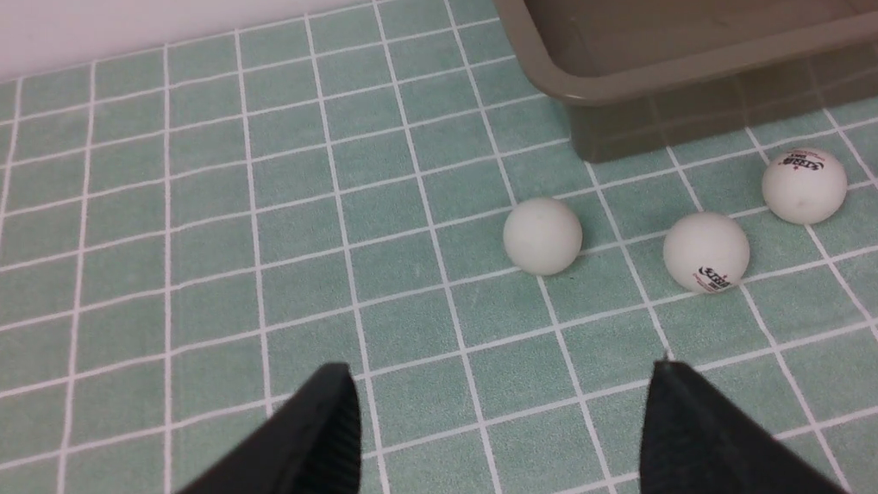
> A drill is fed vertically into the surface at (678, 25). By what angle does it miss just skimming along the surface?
89°
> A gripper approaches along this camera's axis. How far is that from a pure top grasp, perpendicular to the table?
35°
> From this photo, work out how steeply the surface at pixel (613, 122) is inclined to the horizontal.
74°
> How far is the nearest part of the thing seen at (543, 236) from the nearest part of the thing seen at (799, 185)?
3.8 inches
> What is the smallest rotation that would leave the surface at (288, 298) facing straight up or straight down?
0°
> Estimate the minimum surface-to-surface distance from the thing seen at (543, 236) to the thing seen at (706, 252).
1.6 inches
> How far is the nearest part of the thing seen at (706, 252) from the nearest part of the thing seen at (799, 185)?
1.4 inches
